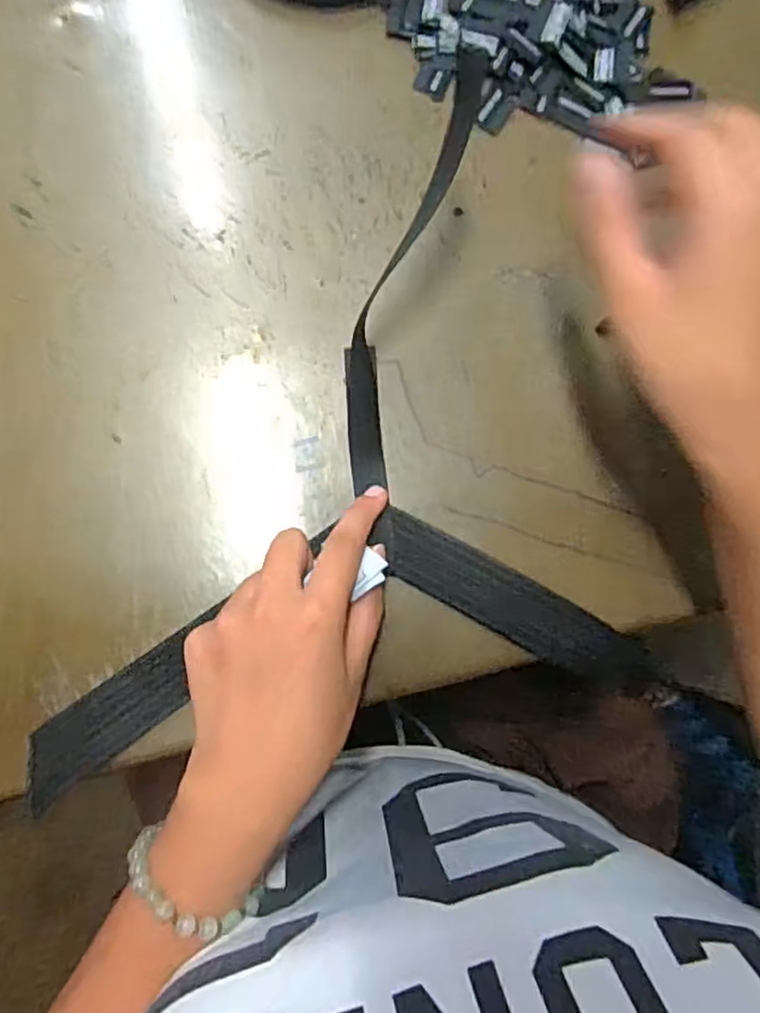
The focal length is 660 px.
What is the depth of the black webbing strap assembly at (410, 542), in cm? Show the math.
Opposite edges: (461, 51), (597, 679)
Physical size ≈ 32.6 cm
Size in the image = √((597 − 461)² + (679 − 51)²) = 643 px
Distance from the camera = focal length × physical size / size in the image = 660 × 32.6 / 643 = 33.5 cm
